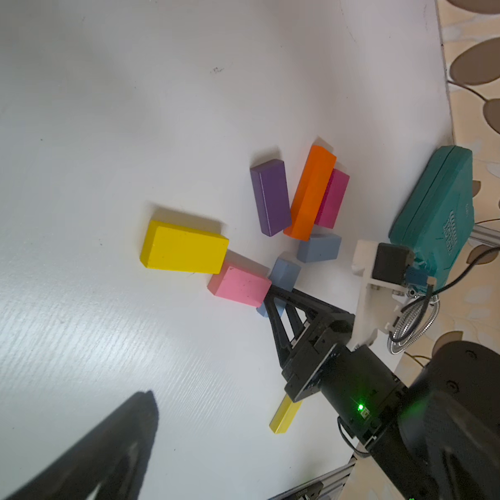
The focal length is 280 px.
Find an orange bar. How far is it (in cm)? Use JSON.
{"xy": [321, 162], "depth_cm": 27.8}
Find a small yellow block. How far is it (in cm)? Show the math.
Pixel: (176, 248)
Opposite edges: (144, 242), (224, 259)
Apparent span = sqrt((224 - 144)^2 + (259 - 242)^2) = 82 px
Real span: about 6.1 cm
Distance = focal length * real span / apparent span = 280 * 6.1 / 82 = 20.8 cm
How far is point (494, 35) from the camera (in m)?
0.373
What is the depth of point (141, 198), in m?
0.189
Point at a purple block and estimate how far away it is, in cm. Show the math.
Pixel: (268, 176)
Opposite edges: (266, 162), (278, 232)
Apparent span = sqrt((278 - 266)^2 + (232 - 162)^2) = 71 px
Real span: about 6.1 cm
Distance = focal length * real span / apparent span = 280 * 6.1 / 71 = 24.1 cm
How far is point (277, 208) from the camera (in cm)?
25.8
